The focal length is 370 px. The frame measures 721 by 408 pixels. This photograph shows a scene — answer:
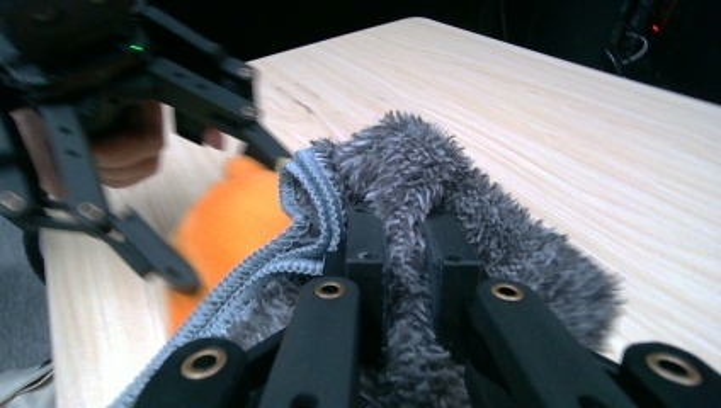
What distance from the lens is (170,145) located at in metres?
0.377

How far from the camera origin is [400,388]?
0.243ft

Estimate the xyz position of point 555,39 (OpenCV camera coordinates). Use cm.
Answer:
(80.6, -67.8, 151.7)

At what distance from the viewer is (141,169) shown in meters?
0.202

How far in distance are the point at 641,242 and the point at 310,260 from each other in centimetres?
26.4

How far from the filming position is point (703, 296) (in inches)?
8.67

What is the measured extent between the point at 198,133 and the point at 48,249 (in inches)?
7.33

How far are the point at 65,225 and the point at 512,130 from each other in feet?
1.187

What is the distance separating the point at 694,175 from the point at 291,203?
0.359 metres

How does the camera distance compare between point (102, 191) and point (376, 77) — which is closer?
point (102, 191)

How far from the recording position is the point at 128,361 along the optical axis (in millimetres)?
207

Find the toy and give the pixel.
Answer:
(230,221)

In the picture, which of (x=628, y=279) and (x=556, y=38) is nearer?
(x=628, y=279)

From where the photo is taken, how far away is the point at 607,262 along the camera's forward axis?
0.795 ft

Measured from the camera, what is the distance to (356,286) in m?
0.068

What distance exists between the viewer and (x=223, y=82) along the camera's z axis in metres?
0.178

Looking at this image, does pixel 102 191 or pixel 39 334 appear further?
pixel 39 334

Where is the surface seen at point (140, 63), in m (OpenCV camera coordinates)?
(-0.095, -0.061, 0.159)
